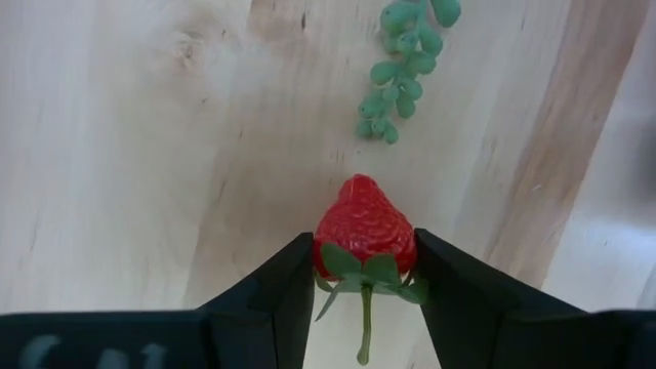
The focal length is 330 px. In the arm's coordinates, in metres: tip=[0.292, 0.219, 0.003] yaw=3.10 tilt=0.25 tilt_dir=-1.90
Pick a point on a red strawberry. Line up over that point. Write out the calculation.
Red strawberry: pixel (364, 231)
Where the gripper would land: (362, 245)
Error right in the image ~ -0.001 m
Error up in the image ~ 0.009 m
Image right, in the arm's axes = (cos(yaw), sin(yaw)) = (cos(3.10), sin(3.10)) = (-0.999, 0.042)
Image up, in the arm's axes = (-sin(yaw), cos(yaw)) = (-0.042, -0.999)
Move = error right * image right + error up * image up = -0.001 * (-0.999, 0.042) + 0.009 * (-0.042, -0.999) = (0.001, -0.009) m
Goal = tip + move = (0.292, 0.219) + (0.001, -0.009) = (0.293, 0.210) m
Length of the move = sqrt(0.001**2 + (-0.009)**2) = 0.009 m
Lined up to begin with (within 0.02 m)? 0.009 < 0.02, so yes
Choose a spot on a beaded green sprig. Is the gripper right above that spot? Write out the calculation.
Beaded green sprig: pixel (405, 62)
Where the gripper would land: (362, 245)
Error right in the image ~ 0.014 m
Error up in the image ~ 0.059 m
Image right, in the arm's axes = (cos(yaw), sin(yaw)) = (cos(3.10), sin(3.10)) = (-0.999, 0.042)
Image up, in the arm's axes = (-sin(yaw), cos(yaw)) = (-0.042, -0.999)
Move = error right * image right + error up * image up = 0.014 * (-0.999, 0.042) + 0.059 * (-0.042, -0.999) = (-0.016, -0.058) m
Goal = tip + move = (0.292, 0.219) + (-0.016, -0.058) = (0.276, 0.161) m
Length of the move = sqrt((-0.016)**2 + (-0.058)**2) = 0.060 m
Lined up (within 0.02 m)? 0.060 >= 0.02, so no
